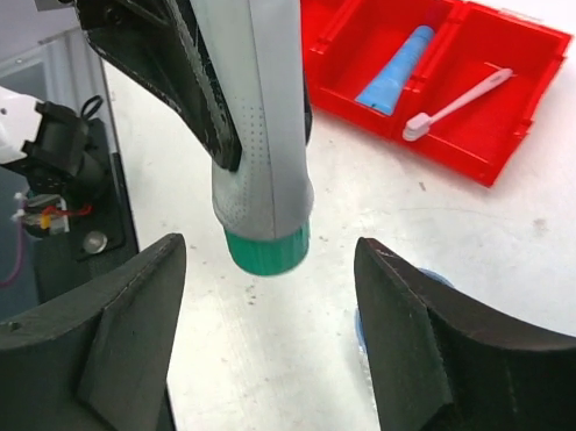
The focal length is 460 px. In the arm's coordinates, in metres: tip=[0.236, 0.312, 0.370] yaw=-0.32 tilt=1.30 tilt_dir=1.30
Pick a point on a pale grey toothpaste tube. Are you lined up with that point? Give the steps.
Pale grey toothpaste tube: pixel (250, 65)
Where the gripper would land if it went straight down: (267, 247)
Offset right in the picture ≈ 0.009 m (as if seen from straight overhead; perspective puts the point's pixel left of the landing spot)
Offset up in the picture ≈ 0.019 m
Picture right, in the arm's axes = (cos(yaw), sin(yaw)) = (cos(-0.32), sin(-0.32)) = (0.949, -0.315)
Picture up, in the arm's axes = (-sin(yaw), cos(yaw)) = (0.315, 0.949)
Move = offset right × picture right + offset up × picture up = 0.009 × (0.949, -0.315) + 0.019 × (0.315, 0.949) = (0.015, 0.015) m
New position = tip + move = (0.236, 0.312) + (0.015, 0.015) = (0.251, 0.327) m
Distance to move = √(0.015² + 0.015²) = 0.021 m
Lined up (within 0.02 m)? 0.021 ≥ 0.02, so no
